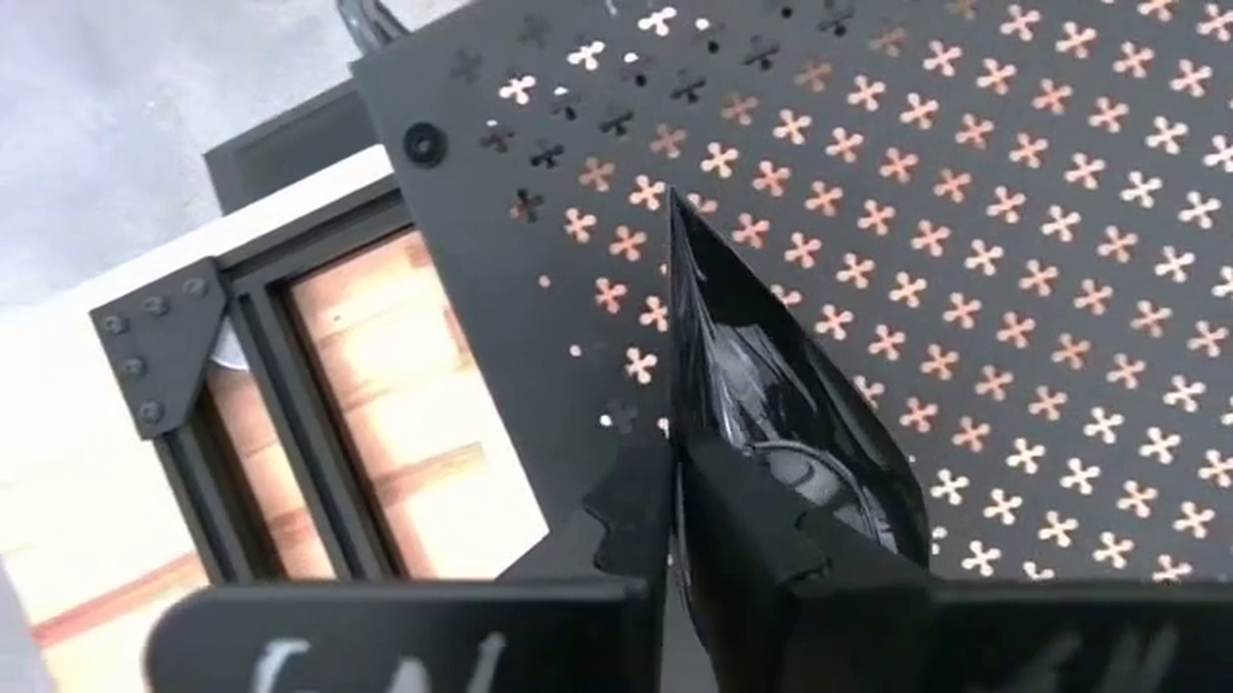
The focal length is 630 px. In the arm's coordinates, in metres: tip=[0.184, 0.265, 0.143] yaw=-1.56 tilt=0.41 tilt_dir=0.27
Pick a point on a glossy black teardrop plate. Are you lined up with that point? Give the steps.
Glossy black teardrop plate: pixel (760, 416)
Where the gripper would land: (681, 448)
Offset right in the picture ≈ 0.015 m
Offset up in the picture ≈ 0.007 m
Picture right, in the arm's axes = (cos(yaw), sin(yaw)) = (cos(-1.56), sin(-1.56)) = (0.011, -1.000)
Picture up, in the arm's axes = (-sin(yaw), cos(yaw)) = (1.000, 0.011)
Move = offset right · picture right + offset up · picture up = 0.015 · (0.011, -1.000) + 0.007 · (1.000, 0.011) = (0.007, -0.015) m
Goal = tip + move = (0.184, 0.265) + (0.007, -0.015) = (0.191, 0.250) m
Length of the move = √(0.007² + (-0.015)²) = 0.017 m
Lined up (within 0.02 m)? 0.017 < 0.02, so yes
